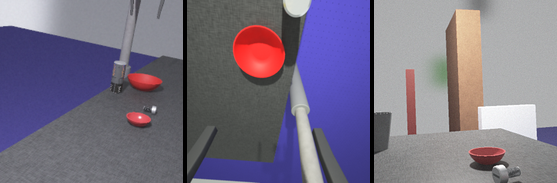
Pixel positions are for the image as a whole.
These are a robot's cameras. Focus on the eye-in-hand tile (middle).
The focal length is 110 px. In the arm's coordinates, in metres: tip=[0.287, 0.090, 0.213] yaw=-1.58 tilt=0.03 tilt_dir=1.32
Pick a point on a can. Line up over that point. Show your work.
Can: pixel (296, 7)
Going straight down, the gripper lands at: (276, 50)
Gap right in the picture ≈ 0.041 m
Gap up in the picture ≈ 0.116 m
Picture right, in the arm's axes = (cos(yaw), sin(yaw)) = (cos(-1.58), sin(-1.58)) = (-0.009, -1.000)
Picture up, in the arm's axes = (-sin(yaw), cos(yaw)) = (1.000, -0.009)
Move = gap right * picture right + gap up * picture up = 0.041 * (-0.009, -1.000) + 0.116 * (1.000, -0.009) = (0.116, -0.042) m
Target = tip + move = (0.287, 0.090) + (0.116, -0.042) = (0.403, 0.048) m
Length of the move = sqrt(0.116^2 + (-0.042)^2) = 0.123 m
Lined up to begin with (within 0.02 m)? 0.123 >= 0.02, so no
